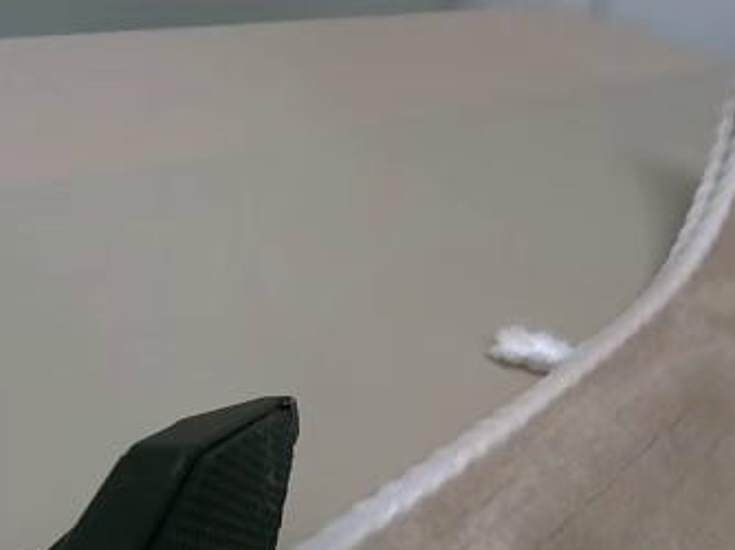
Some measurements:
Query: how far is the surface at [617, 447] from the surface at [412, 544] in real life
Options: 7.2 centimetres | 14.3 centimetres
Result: 7.2 centimetres
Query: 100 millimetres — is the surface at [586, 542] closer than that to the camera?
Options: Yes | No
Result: No
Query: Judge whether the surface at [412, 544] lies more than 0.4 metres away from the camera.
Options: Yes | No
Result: No
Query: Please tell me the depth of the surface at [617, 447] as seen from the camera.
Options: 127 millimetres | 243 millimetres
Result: 243 millimetres
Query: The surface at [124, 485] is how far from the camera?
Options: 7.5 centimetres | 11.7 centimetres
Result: 7.5 centimetres
